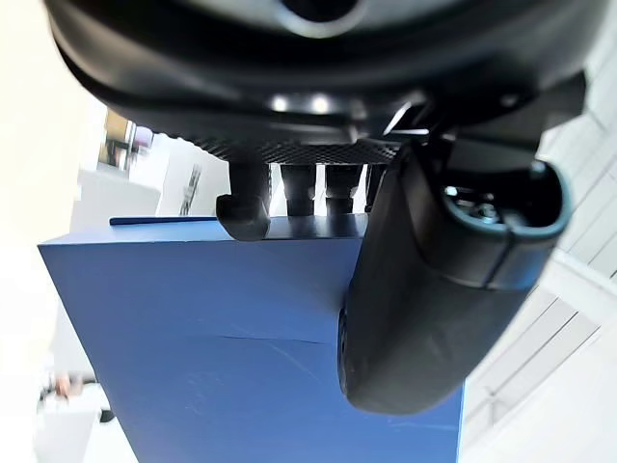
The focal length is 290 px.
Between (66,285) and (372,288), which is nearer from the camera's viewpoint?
(372,288)

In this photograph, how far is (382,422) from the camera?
0.148 meters

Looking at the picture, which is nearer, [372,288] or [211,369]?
[372,288]

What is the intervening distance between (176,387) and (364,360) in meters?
0.142

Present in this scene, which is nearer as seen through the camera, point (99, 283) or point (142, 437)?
point (99, 283)

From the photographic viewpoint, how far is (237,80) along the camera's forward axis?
0.170 ft

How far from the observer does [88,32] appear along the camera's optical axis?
4.9 centimetres

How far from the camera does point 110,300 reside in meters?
0.148

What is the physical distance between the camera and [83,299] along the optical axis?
149mm

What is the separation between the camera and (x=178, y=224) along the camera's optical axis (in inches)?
5.59

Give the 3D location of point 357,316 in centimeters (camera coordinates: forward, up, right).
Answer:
(8.1, -2.0, 1.0)

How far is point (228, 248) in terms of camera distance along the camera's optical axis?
124mm

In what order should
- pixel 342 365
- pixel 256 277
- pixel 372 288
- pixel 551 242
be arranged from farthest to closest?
pixel 256 277 → pixel 342 365 → pixel 372 288 → pixel 551 242

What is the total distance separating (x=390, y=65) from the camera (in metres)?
0.049

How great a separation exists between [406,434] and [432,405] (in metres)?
0.094

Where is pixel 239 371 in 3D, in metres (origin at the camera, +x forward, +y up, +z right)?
(0.155, -0.068, -0.044)

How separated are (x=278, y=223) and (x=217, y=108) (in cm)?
7.4

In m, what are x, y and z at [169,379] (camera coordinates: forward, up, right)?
(0.166, -0.077, -0.088)

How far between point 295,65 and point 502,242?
0.149 ft

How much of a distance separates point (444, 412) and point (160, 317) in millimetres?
150

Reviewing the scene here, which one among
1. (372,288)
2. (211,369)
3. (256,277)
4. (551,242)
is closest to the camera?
(551,242)

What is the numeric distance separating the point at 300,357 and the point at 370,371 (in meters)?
0.075

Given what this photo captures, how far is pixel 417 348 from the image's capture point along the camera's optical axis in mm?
65
